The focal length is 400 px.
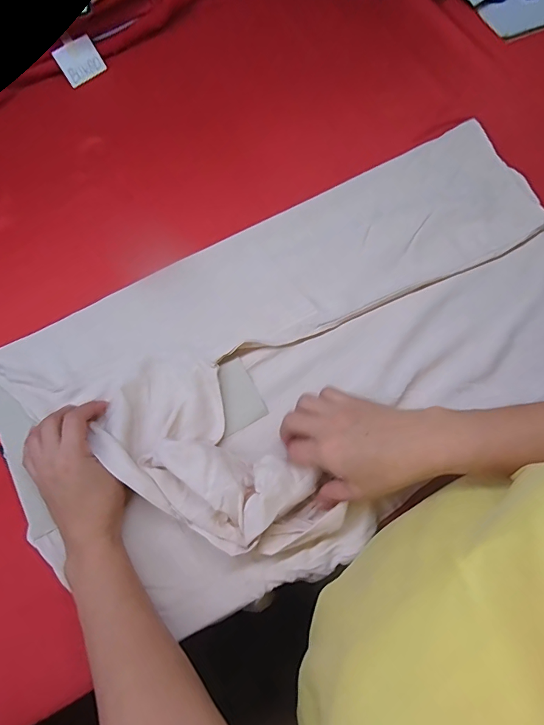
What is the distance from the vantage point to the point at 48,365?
1.397 ft

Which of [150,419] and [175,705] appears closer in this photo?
[175,705]

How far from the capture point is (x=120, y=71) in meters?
0.545

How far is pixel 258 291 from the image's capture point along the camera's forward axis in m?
0.440

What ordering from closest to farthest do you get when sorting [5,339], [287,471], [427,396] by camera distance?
[287,471]
[427,396]
[5,339]

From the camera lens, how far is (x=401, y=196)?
467mm

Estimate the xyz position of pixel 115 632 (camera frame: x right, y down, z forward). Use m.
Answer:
(-0.118, 0.204, 0.306)

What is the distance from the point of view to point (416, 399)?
1.323 feet

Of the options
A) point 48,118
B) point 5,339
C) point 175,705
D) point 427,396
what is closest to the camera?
point 175,705

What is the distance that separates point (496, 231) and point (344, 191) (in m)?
0.177

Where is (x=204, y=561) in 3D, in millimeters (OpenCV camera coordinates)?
(-63, 185, 377)

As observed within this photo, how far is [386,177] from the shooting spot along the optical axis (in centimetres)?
47.3

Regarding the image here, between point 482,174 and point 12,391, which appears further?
point 482,174

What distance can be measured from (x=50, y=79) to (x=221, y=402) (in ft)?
1.638

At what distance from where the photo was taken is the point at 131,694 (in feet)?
0.930

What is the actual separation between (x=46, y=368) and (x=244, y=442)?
8.80 inches

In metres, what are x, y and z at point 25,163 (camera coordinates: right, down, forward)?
(-0.313, -0.253, 0.515)

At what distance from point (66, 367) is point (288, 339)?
236mm

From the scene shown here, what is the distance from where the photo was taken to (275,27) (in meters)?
0.556

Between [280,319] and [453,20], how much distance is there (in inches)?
19.33

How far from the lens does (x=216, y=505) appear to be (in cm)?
35.2

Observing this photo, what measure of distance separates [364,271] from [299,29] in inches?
15.15

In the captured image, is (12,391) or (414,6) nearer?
(12,391)
